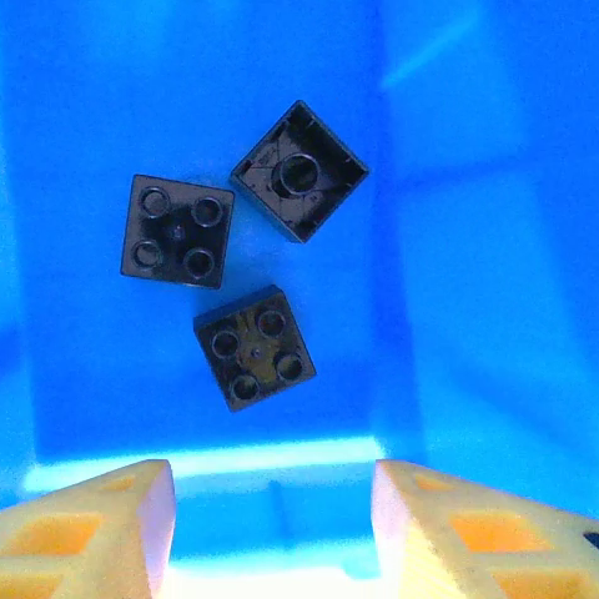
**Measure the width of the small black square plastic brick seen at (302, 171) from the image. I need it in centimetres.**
Approximately 3.1 cm

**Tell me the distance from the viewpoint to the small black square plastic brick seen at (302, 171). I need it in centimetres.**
Approximately 15.7 cm

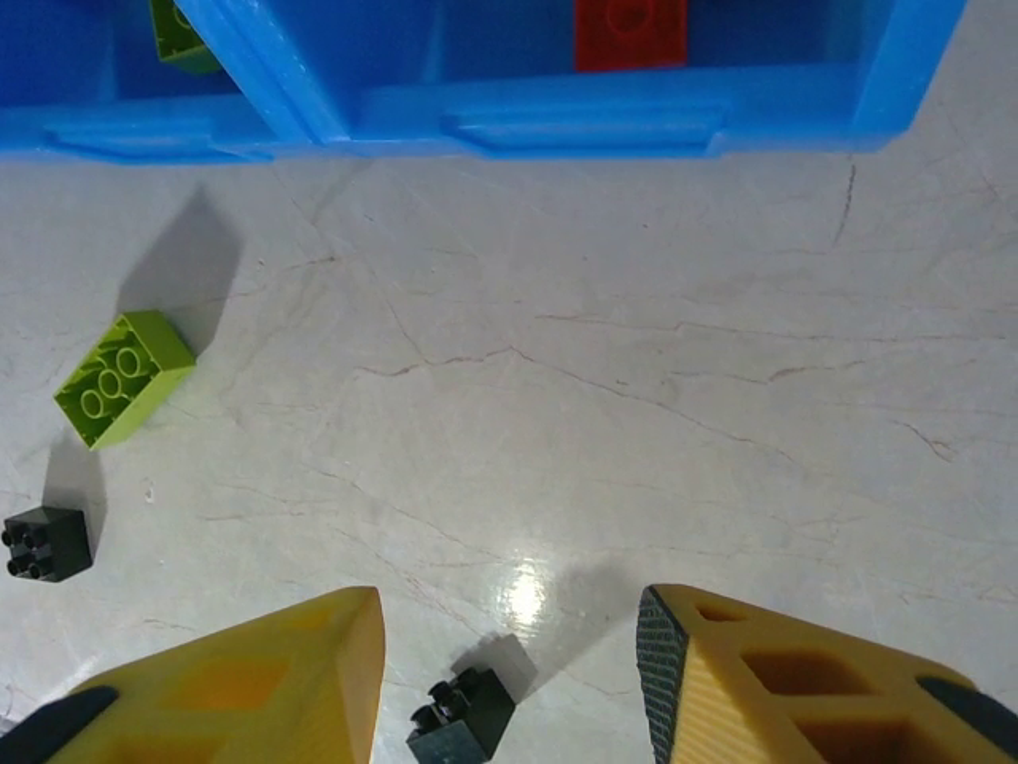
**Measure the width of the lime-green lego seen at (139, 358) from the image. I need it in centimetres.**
Approximately 3.7 cm

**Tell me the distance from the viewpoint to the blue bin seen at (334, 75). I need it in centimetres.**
Approximately 16.7 cm

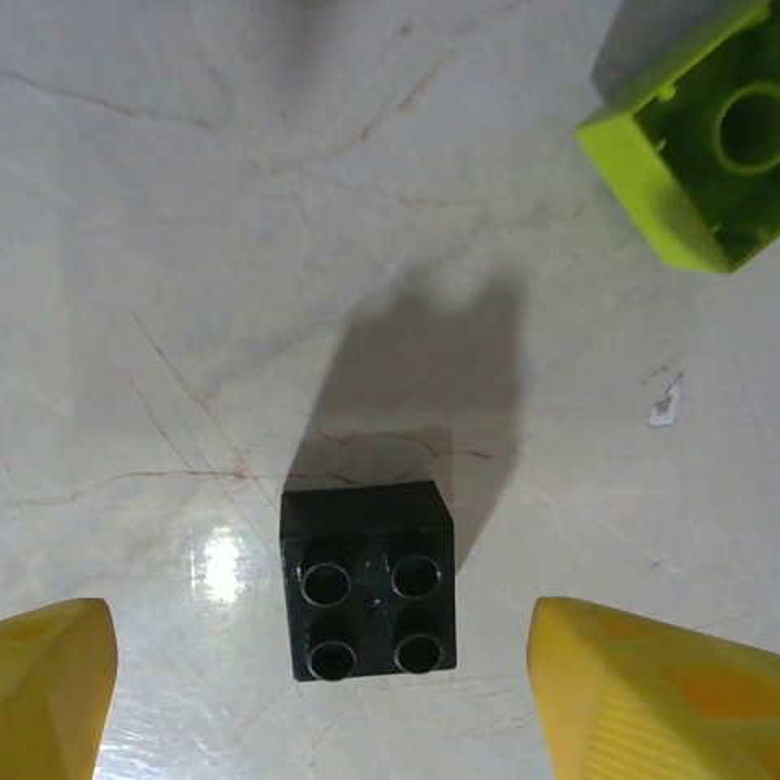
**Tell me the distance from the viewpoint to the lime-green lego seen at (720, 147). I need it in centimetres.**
Approximately 9.9 cm

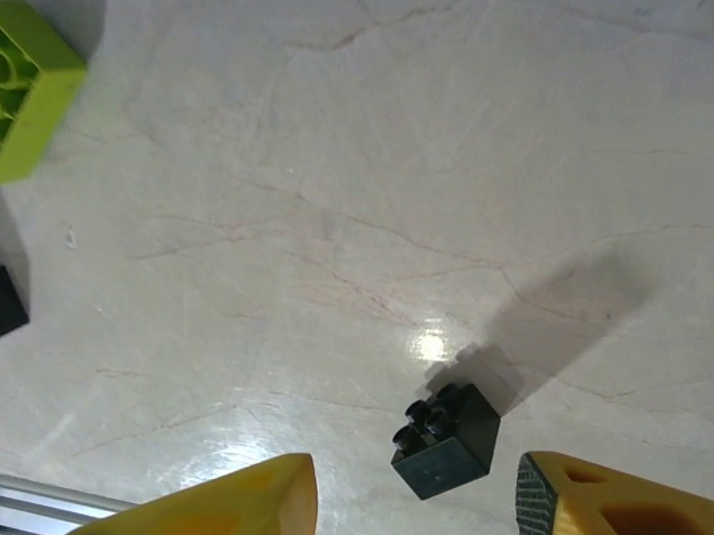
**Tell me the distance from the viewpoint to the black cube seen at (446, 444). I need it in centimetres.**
Approximately 17.9 cm

